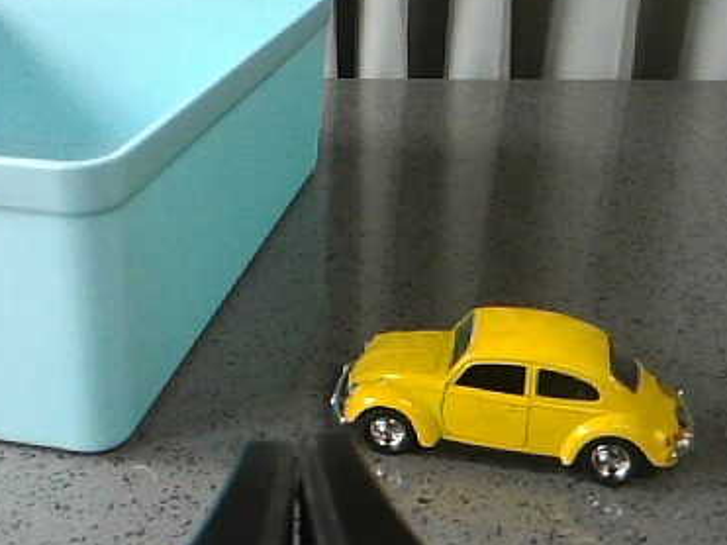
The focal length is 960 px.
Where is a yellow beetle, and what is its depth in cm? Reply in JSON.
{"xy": [510, 379], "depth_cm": 29.1}
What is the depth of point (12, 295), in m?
0.285
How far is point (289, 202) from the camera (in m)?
0.505
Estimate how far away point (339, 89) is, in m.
0.728
